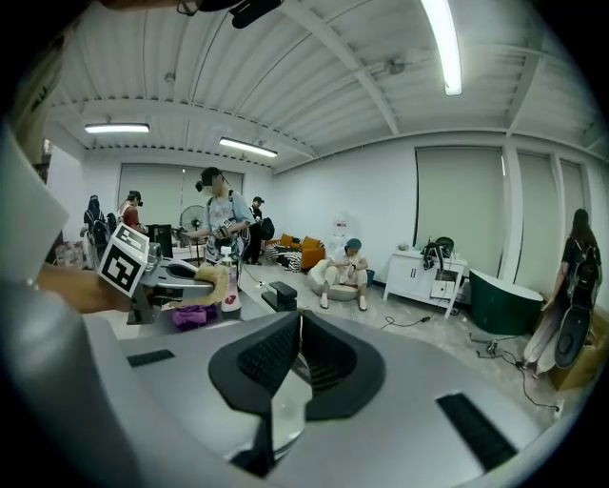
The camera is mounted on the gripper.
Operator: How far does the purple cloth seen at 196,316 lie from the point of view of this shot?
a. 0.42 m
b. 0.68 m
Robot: a
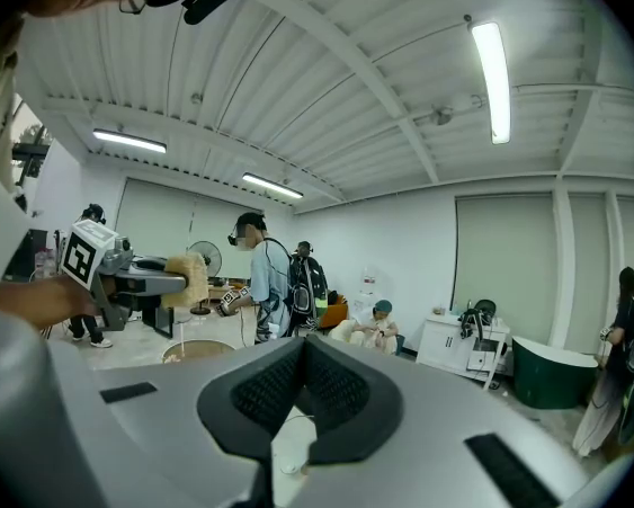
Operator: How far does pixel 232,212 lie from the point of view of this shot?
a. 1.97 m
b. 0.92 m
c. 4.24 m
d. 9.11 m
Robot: c
